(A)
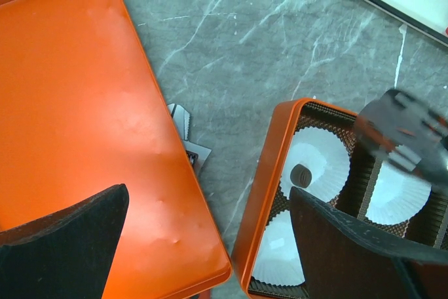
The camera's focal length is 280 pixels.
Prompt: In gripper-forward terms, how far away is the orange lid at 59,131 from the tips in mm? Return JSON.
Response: {"answer_mm": 110}

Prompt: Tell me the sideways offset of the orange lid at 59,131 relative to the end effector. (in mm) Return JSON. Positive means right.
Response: {"right_mm": -149}

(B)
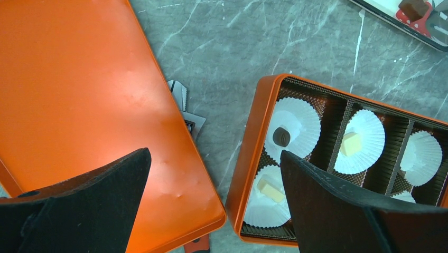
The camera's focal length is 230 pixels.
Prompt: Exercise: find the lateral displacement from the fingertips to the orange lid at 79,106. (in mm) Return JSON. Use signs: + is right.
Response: {"right_mm": -155}

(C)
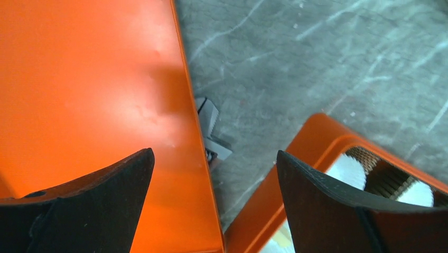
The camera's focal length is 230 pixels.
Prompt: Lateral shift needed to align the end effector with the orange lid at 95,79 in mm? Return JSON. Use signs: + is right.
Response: {"right_mm": -98}

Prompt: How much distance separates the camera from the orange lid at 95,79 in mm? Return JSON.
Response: {"answer_mm": 183}

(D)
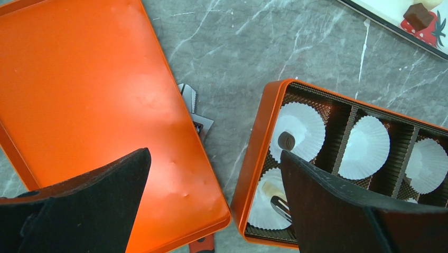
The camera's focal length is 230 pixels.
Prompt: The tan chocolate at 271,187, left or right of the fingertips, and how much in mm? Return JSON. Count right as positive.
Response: {"right_mm": 69}

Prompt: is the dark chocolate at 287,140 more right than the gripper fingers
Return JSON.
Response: {"answer": true}

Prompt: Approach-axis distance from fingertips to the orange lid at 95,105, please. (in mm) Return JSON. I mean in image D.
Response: {"answer_mm": 107}

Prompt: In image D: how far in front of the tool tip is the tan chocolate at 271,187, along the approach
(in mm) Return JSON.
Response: {"answer_mm": 51}

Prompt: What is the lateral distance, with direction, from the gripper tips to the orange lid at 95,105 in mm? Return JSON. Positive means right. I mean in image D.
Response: {"right_mm": -146}

